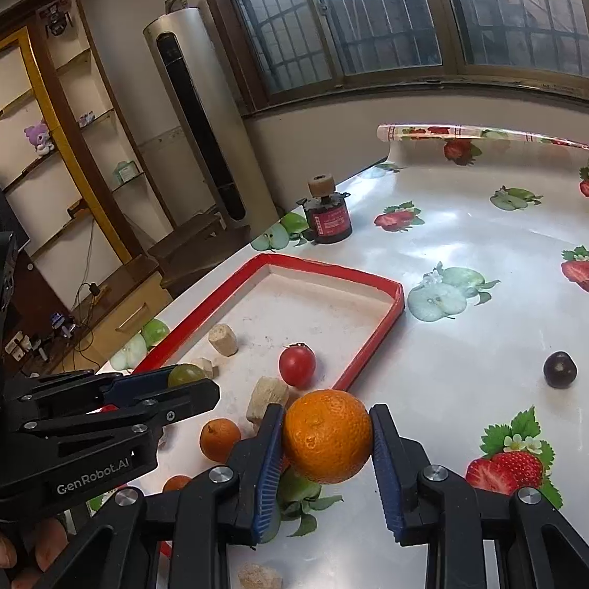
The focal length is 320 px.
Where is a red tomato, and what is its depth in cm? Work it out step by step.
Position in the image: (297, 363)
Endpoints: (290, 385), (303, 344)
Size in the image = √((303 - 290)² + (385 - 344)²) = 43 px
Physical size ≈ 3.6 cm
Depth = focal length × physical size / size in the image = 320 × 3.6 / 43 = 26.8 cm
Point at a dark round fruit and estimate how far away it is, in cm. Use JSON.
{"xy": [558, 368], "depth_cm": 19.6}
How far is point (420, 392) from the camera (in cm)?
24.3
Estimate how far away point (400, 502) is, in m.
0.07
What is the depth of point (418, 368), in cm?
25.9
